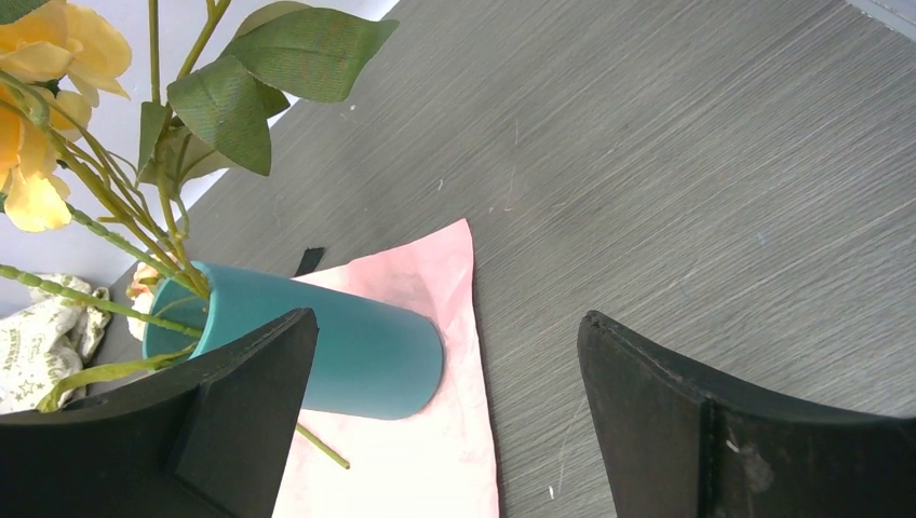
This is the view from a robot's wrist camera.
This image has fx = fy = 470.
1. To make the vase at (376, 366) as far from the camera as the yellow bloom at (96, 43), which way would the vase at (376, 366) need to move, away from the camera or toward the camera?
toward the camera
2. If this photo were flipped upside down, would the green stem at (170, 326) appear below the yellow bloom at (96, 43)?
no
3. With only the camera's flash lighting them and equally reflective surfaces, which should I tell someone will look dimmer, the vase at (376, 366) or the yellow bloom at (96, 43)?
the vase
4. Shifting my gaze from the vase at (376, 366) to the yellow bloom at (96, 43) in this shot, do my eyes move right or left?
left
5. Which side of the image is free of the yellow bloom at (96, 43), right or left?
right
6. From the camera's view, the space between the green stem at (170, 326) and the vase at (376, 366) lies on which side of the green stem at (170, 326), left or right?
right
